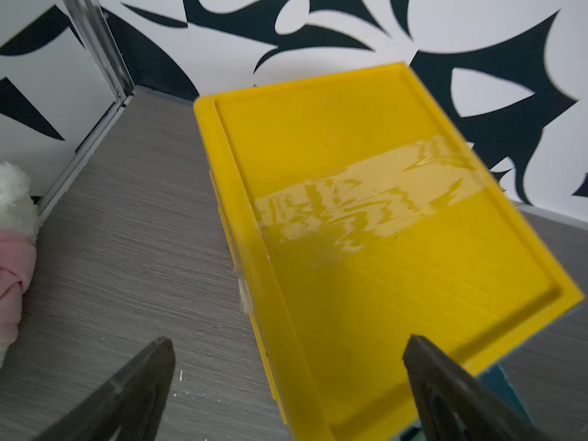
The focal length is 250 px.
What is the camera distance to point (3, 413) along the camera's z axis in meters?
0.248

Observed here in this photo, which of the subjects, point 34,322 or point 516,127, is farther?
point 516,127

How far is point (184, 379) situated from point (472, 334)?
29.3 cm

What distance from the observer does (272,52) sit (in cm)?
36.6

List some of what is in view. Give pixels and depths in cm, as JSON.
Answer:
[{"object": "cabinet", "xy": [384, 248], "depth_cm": 14.5}]

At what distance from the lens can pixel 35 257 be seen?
28.7 cm

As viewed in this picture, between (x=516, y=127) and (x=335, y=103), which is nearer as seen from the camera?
(x=335, y=103)

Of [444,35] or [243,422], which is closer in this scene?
[243,422]

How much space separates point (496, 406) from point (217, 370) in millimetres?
299

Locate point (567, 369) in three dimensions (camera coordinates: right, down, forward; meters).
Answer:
(0.393, 0.200, 0.377)

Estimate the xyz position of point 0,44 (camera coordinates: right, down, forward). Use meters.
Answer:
(-0.371, -0.207, 0.289)

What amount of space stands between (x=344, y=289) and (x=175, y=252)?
285 mm

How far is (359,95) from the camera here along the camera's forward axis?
0.191 meters

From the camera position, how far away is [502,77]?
33.9 centimetres

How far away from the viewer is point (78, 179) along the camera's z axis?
0.357m

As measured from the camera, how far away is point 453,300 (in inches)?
5.48

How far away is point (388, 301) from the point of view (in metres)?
0.133

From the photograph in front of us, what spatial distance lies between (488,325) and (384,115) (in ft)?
0.461
